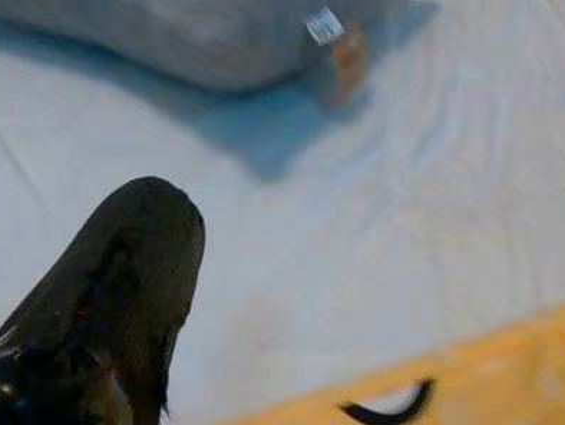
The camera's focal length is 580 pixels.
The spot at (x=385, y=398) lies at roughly 241 millimetres from the camera.
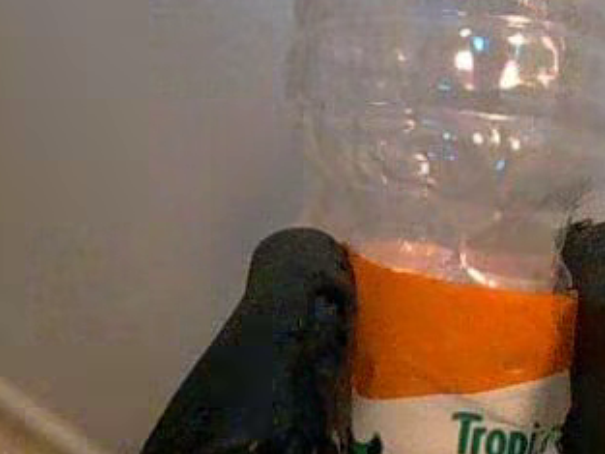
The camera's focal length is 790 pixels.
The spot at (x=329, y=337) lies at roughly 82 millimetres from the camera.
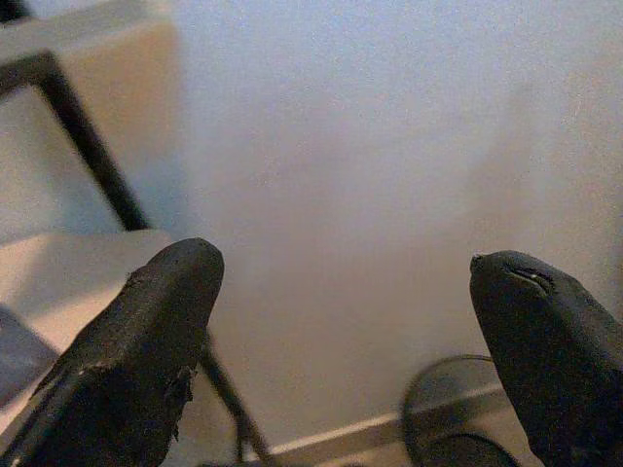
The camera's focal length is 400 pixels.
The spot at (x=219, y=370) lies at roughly 556 millimetres from the camera.
